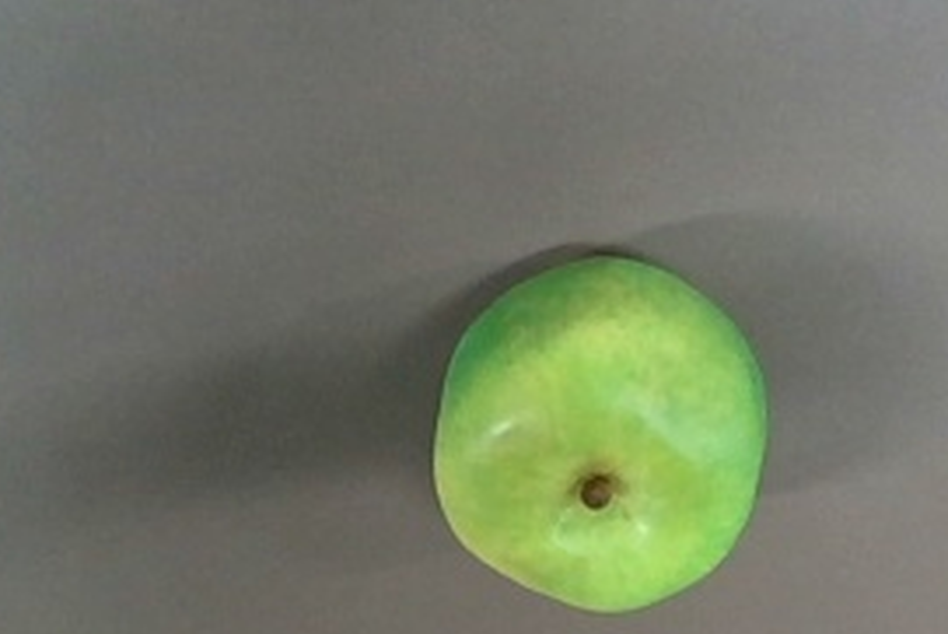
**I'm curious how wide the green fruit is. Reply in plain English.**
The green fruit: about 7.6cm.

